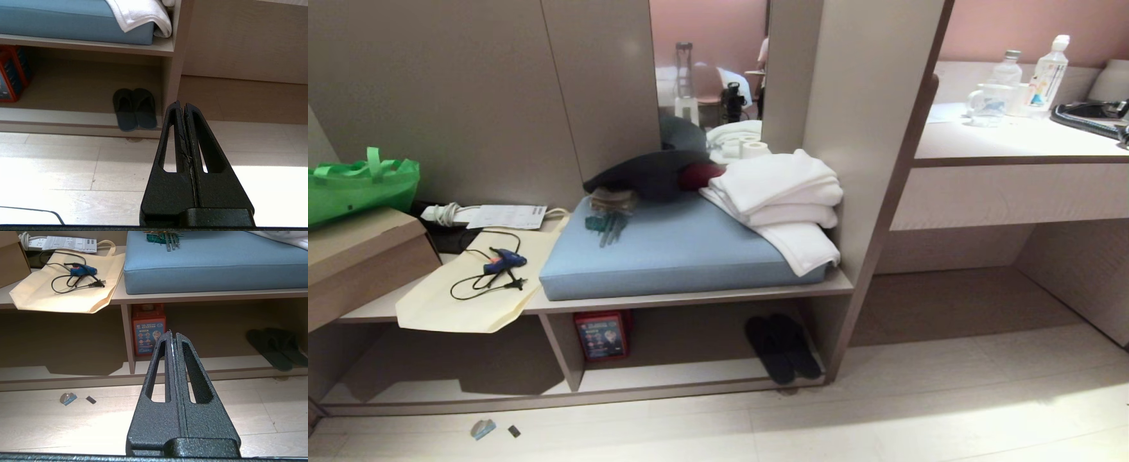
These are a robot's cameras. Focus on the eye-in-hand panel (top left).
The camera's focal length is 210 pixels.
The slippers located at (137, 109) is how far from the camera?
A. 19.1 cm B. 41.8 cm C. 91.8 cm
C

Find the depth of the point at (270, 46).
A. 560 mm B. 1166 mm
B

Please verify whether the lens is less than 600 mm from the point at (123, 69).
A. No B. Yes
A

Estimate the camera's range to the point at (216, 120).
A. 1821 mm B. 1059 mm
B

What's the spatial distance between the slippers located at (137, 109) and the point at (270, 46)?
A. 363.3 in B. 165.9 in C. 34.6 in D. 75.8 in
C

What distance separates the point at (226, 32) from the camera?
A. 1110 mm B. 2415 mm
A

